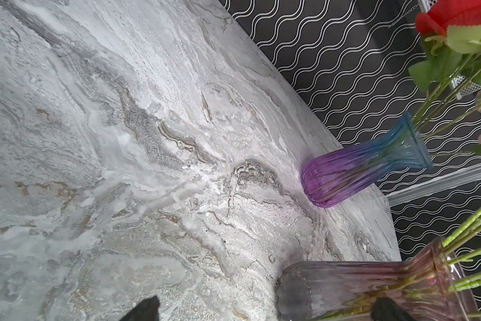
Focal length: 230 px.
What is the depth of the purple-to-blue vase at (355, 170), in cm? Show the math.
True span: about 22.3 cm
Edges: (306, 195), (421, 139)
Span in the image = sqrt((421 - 306)^2 + (195 - 139)^2) = 128 px
Depth = focal length * true span / span in the image = 230 * 22.3 / 128 = 40.1 cm
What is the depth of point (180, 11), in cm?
39.8
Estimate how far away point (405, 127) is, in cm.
35.8
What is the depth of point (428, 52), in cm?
30.6
